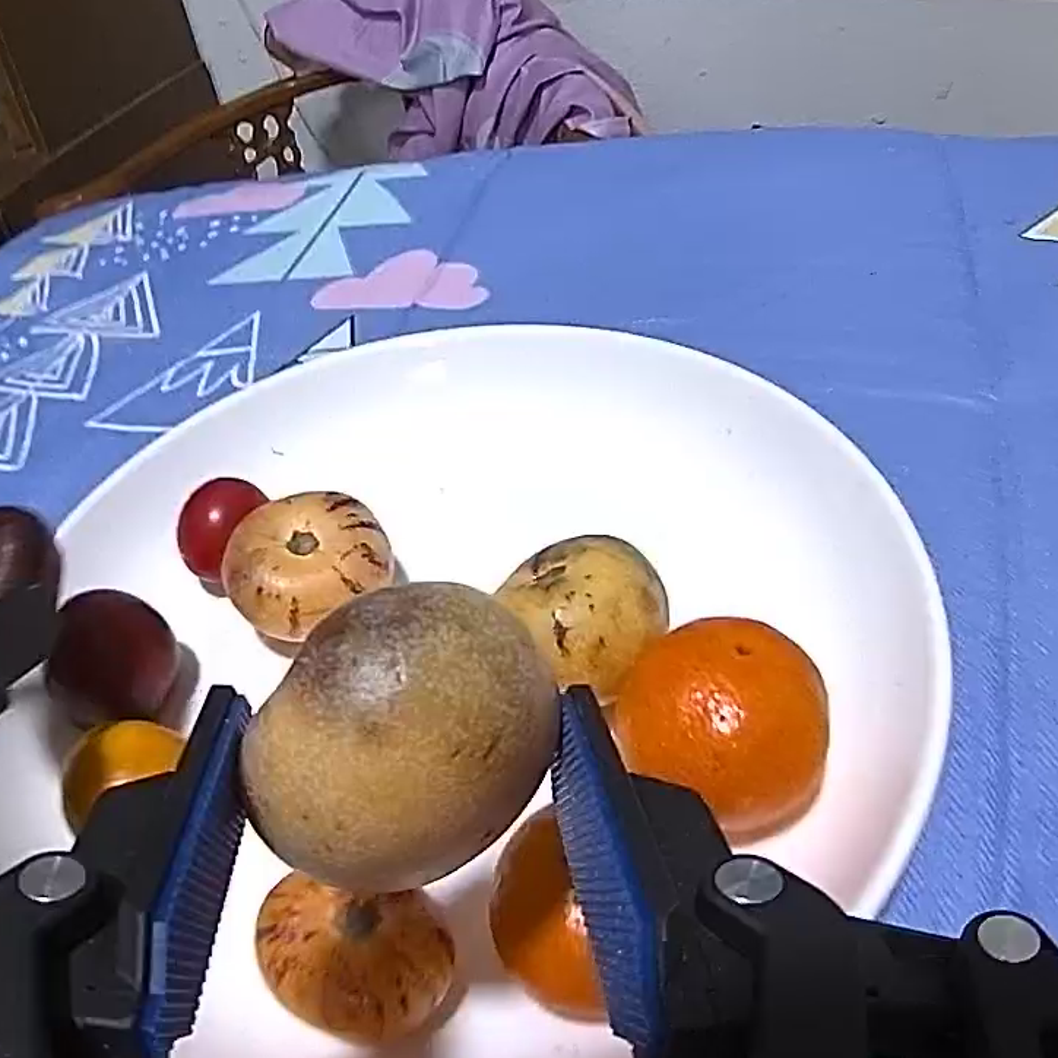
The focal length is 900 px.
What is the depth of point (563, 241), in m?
0.409
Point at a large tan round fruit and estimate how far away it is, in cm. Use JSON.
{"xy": [411, 722], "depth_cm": 10.1}
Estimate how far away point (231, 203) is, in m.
0.541
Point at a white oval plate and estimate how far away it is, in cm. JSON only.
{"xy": [500, 439], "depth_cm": 29.6}
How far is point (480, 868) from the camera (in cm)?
19.2
